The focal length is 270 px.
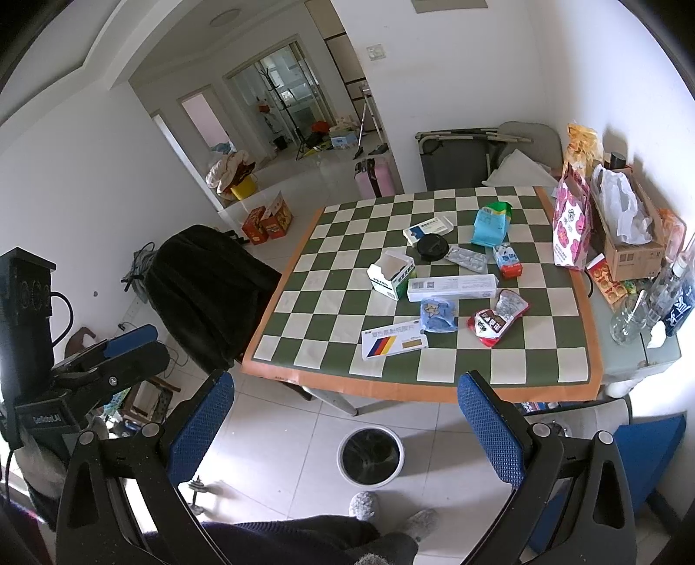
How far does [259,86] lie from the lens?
3.538 meters

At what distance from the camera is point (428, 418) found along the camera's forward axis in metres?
1.105

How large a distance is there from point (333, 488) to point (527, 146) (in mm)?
1957

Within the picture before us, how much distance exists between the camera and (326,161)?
11.342 ft

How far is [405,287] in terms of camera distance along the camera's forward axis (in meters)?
0.653

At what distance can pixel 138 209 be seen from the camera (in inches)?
79.72

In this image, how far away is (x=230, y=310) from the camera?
45.87 inches

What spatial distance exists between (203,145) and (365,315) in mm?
4077

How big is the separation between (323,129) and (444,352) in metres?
4.365

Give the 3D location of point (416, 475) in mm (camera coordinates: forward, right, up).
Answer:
(953, 314, -790)

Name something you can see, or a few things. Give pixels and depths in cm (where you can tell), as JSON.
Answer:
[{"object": "flowered bag", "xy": [571, 226]}, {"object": "green-and-cream checkered table", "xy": [543, 365], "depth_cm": 41.9}, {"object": "black liner", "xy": [370, 454], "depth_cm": 100.7}, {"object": "long white box", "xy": [452, 287], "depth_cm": 58.7}, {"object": "open white-green box", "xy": [391, 274], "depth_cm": 62.6}, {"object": "black lid", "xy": [430, 247], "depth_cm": 69.3}]

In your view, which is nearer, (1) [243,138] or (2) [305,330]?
(2) [305,330]

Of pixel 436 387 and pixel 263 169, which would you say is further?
pixel 263 169

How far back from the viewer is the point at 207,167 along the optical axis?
331.2 centimetres

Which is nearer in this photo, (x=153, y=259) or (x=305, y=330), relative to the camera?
(x=305, y=330)

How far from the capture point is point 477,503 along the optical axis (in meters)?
0.768

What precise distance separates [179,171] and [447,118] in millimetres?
2926

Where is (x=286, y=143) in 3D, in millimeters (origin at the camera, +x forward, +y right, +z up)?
(4575, -1149, 2969)
